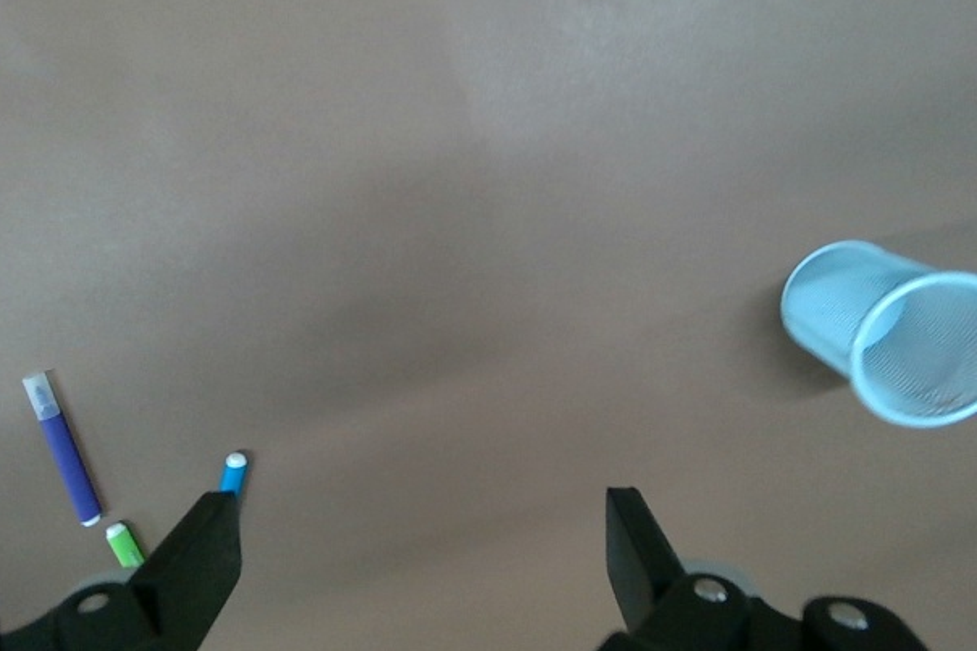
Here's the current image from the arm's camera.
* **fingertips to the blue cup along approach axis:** 0.23 metres
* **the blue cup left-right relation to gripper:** right
